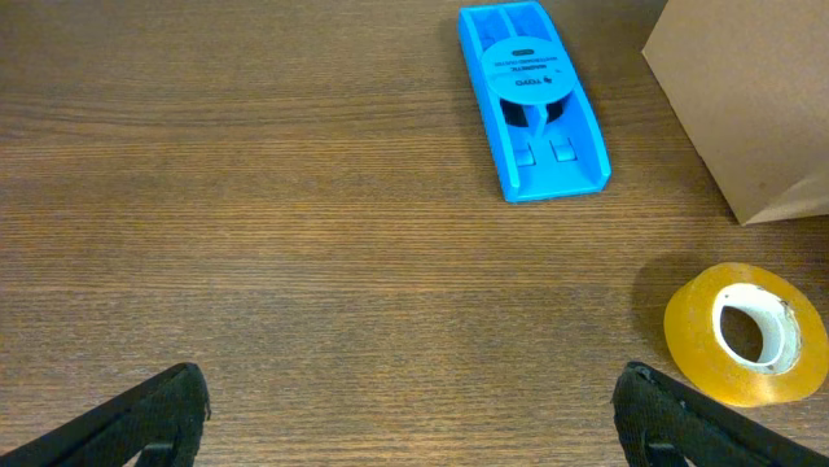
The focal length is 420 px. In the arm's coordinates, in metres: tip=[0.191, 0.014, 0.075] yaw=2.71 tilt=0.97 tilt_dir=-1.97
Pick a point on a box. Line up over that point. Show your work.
Box: pixel (735, 52)
Spot straight below the gripper: (421, 422)
Gap right in the image ~ 0.150 m
Gap up in the image ~ 0.156 m
Image right, in the arm's axes = (cos(yaw), sin(yaw)) = (cos(2.71), sin(2.71)) = (-0.908, 0.418)
Image up, in the arm's axes = (-sin(yaw), cos(yaw)) = (-0.418, -0.908)
Move = gap right * image right + gap up * image up = 0.150 * (-0.908, 0.418) + 0.156 * (-0.418, -0.908) = (-0.201, -0.079) m
Goal = tip + move = (0.191, 0.014) + (-0.201, -0.079) = (-0.010, -0.065) m
Distance to move = sqrt((-0.201)**2 + (-0.079)**2) = 0.216 m
Lined up before the move (within 0.02 m)? 0.216 >= 0.02, so no
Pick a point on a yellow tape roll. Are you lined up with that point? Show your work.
Yellow tape roll: pixel (746, 383)
Spot straight below the gripper: (421, 422)
Gap right in the image ~ 0.125 m
Gap up in the image ~ 0.013 m
Image right, in the arm's axes = (cos(yaw), sin(yaw)) = (cos(2.71), sin(2.71)) = (-0.908, 0.418)
Image up, in the arm's axes = (-sin(yaw), cos(yaw)) = (-0.418, -0.908)
Move = gap right * image right + gap up * image up = 0.125 * (-0.908, 0.418) + 0.013 * (-0.418, -0.908) = (-0.119, 0.040) m
Goal = tip + move = (0.191, 0.014) + (-0.119, 0.040) = (0.072, 0.054) m
Distance to move = sqrt((-0.119)**2 + 0.040**2) = 0.126 m
Lined up (within 0.02 m)? 0.126 >= 0.02, so no
